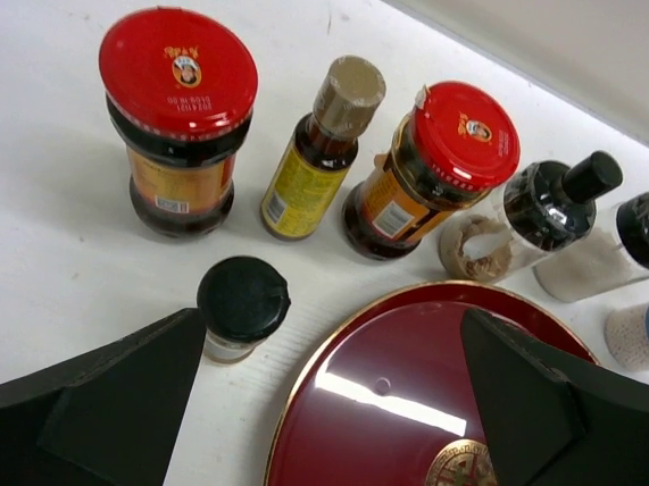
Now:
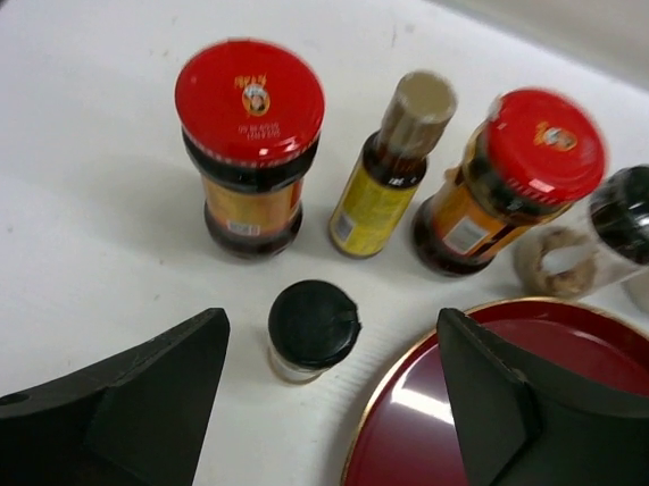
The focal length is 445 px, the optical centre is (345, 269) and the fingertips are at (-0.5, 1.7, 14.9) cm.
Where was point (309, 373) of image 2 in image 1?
[239, 349]
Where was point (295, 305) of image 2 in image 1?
[224, 282]
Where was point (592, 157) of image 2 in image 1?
[507, 149]
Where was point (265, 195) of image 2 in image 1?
[195, 171]
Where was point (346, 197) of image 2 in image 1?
[277, 178]
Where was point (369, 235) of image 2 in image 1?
[301, 217]
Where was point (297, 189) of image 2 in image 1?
[228, 166]
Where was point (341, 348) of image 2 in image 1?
[270, 323]
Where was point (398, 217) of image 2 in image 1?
[329, 199]
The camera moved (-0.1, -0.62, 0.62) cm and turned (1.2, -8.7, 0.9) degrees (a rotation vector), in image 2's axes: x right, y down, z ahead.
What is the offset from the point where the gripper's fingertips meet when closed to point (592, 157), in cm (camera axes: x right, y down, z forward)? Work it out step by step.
Match in image 1: (507, 149)
Lens distortion: small
With the camera's turn undone = (507, 149) rotated by (-1.2, 8.7, -0.9) degrees = (585, 148)
Parallax in y = 148 - 157 = -9 px, too small to triangulate
Estimated depth ≈ 22.1 cm
Right of the camera ≈ 12.5 cm
Down from the camera ≈ -5.7 cm
Offset = (right, down, depth) - fingertips = (12.5, -5.7, 22.1) - (-0.5, 1.7, 14.9) = (13.0, -7.4, 7.2) cm
If I closed now, would that point be between the fingertips? no
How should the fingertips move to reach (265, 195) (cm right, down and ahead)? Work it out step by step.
Match in image 1: (195, 171)
Lens distortion: small
With the camera's turn undone = (195, 171) rotated by (-1.2, 8.7, -0.9) degrees = (266, 186)
Parallax in y = 186 - 195 = -9 px, too small to triangulate
Estimated depth ≈ 22.3 cm
Right of the camera = (x - centre x) × depth / focal length = (265 - 345) × 22.3 / 445 = -4.0 cm
Down from the camera = (y - centre y) × depth / focal length = (195 - 269) × 22.3 / 445 = -3.7 cm
Offset = (right, down, depth) - fingertips = (-4.0, -3.7, 22.3) - (-0.5, 1.7, 14.9) = (-3.5, -5.4, 7.4) cm
If I closed now, would that point be between the fingertips? no
